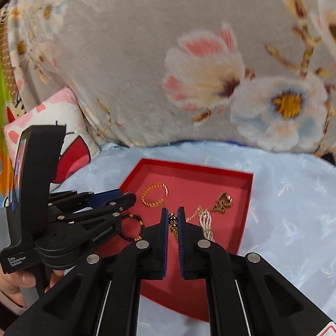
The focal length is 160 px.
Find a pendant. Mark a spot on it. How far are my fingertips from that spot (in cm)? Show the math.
Where the fingertips would meet: pixel (174, 217), depth ≈ 12.9 cm
Pendant: pixel (223, 203), depth ≈ 27.0 cm
Ahead = object depth - fingertip depth = 27.0 - 12.9 = 14.1 cm
Right of the fingertips ≈ 8.7 cm
Down from the fingertips ≈ 1.6 cm
Distance = √(ahead² + right² + down²) = √(14.1² + 8.7² + 1.6²) = 16.6 cm
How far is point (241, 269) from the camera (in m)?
0.06
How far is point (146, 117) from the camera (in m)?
0.41
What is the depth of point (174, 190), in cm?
33.2
